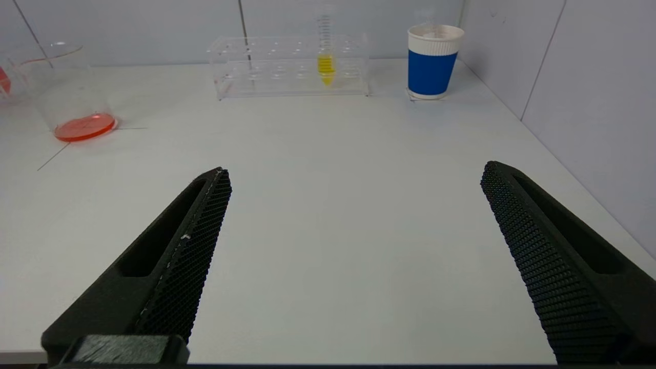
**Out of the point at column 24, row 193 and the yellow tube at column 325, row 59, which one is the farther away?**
I think the yellow tube at column 325, row 59.

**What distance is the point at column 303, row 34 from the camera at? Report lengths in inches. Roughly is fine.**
Approximately 25 in.

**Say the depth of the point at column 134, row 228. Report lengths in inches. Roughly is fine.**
The camera is 12 in from the point at column 134, row 228.

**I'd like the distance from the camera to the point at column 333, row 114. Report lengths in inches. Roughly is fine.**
Depth: 19 in.

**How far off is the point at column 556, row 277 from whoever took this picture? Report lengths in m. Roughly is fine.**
0.08 m.

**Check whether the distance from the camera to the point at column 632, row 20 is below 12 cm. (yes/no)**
No.

